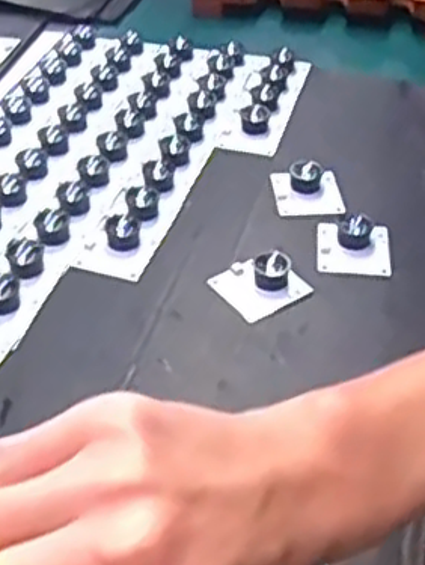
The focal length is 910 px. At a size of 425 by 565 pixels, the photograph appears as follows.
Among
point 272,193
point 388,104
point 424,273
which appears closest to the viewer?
point 424,273

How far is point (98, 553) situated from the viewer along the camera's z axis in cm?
23.5

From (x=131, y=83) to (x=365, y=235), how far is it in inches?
10.13

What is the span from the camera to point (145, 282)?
0.551m

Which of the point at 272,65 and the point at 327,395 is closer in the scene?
the point at 327,395

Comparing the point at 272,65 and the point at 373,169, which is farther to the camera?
the point at 272,65

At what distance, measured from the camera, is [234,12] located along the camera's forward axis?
2.734 feet

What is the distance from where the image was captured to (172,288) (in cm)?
55.1

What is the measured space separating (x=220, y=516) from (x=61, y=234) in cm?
33.8

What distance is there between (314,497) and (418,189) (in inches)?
14.34

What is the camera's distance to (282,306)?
1.756 ft

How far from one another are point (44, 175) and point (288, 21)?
1.071ft

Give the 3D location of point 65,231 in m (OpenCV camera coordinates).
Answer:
(-0.093, -0.032, 0.571)

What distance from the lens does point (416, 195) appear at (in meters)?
0.609

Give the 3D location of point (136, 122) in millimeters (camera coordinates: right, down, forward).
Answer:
(-56, -118, 663)

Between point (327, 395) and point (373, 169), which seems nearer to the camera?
point (327, 395)

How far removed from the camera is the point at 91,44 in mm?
771

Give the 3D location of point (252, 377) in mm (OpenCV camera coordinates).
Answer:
(21, 50, 486)

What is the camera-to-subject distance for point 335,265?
56.0cm

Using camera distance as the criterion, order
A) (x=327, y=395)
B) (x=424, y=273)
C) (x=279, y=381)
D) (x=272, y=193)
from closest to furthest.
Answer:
(x=327, y=395) → (x=279, y=381) → (x=424, y=273) → (x=272, y=193)

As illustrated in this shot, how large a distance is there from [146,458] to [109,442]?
11 millimetres

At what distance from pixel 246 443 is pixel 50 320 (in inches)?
10.30

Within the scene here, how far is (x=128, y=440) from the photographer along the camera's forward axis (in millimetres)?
252
